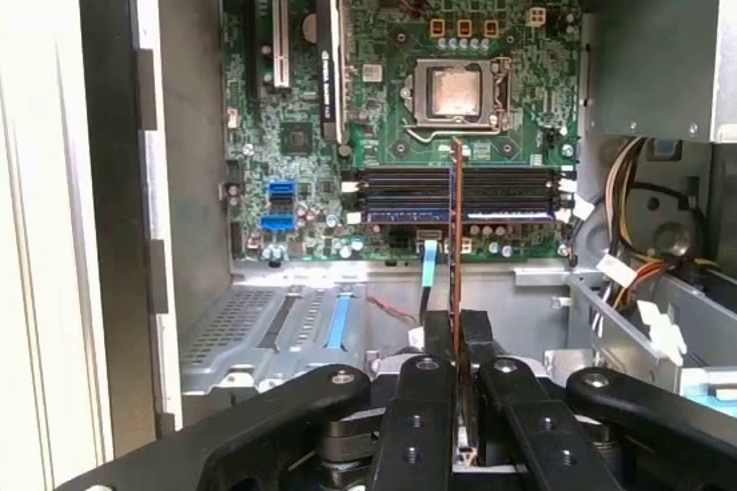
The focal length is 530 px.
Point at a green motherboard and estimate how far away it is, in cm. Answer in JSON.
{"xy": [461, 20], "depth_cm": 35.3}
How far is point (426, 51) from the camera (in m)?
0.361
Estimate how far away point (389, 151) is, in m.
0.369
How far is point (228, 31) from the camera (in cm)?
35.2
